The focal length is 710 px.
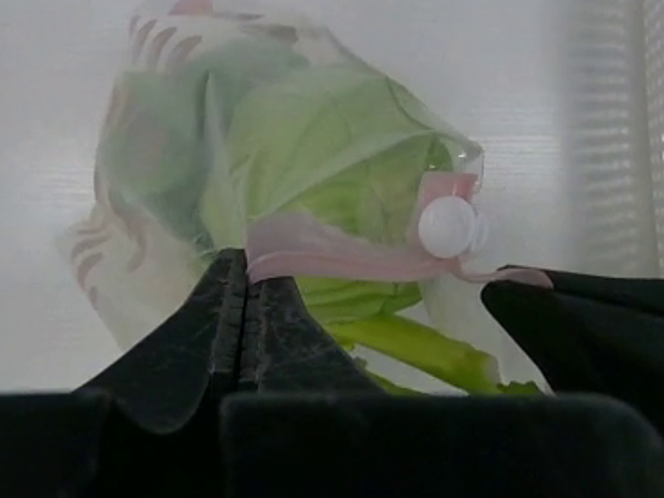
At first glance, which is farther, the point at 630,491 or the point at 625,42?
the point at 625,42

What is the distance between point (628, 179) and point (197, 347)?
439 mm

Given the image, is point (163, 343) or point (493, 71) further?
point (493, 71)

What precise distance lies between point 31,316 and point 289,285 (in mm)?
391

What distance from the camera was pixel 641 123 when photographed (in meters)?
0.471

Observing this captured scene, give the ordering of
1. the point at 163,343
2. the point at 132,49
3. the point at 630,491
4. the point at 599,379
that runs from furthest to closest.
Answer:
1. the point at 132,49
2. the point at 599,379
3. the point at 163,343
4. the point at 630,491

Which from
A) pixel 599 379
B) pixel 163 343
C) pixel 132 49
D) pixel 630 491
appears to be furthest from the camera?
pixel 132 49

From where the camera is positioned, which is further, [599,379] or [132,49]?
[132,49]

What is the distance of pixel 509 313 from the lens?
241mm

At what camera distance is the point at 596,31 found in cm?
46.7

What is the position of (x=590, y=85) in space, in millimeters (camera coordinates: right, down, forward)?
(170, -108, 469)

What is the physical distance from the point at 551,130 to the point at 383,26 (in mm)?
130

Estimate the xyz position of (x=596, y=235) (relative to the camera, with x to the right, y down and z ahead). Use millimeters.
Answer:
(172, -10, 474)

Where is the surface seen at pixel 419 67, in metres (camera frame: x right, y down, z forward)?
(0.058, -0.121, 0.464)

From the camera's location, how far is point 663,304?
200 millimetres

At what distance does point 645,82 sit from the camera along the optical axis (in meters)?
0.469

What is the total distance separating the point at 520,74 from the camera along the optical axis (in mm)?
467

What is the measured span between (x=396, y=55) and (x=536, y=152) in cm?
11.2

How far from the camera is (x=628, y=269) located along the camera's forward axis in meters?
0.474

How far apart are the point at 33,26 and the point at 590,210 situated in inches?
15.43

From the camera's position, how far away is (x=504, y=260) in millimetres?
472

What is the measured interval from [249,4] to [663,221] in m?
0.295

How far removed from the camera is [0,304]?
0.459 m
